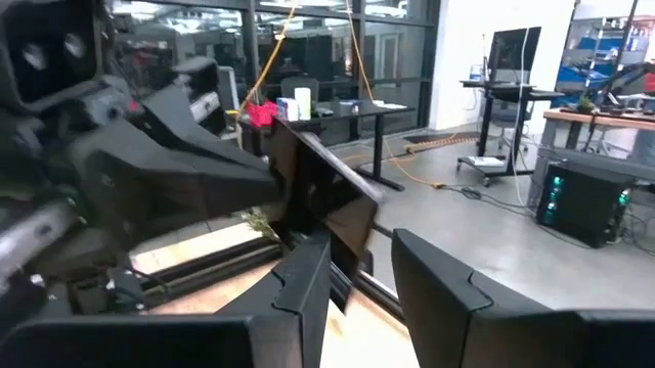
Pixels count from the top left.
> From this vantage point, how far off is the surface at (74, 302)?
From where the picture was taken, the surface at (74, 302) is about 0.470 m away.
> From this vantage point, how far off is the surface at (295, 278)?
From where the picture was taken, the surface at (295, 278) is about 0.070 m away.
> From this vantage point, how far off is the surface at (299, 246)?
From where the picture was taken, the surface at (299, 246) is about 0.089 m away.
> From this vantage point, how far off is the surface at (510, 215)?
From where the picture was taken, the surface at (510, 215) is about 2.759 m away.
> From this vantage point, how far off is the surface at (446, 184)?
From where the picture was taken, the surface at (446, 184) is about 3.344 m away.
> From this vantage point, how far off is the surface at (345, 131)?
From where the picture was taken, the surface at (345, 131) is about 4.793 m away.
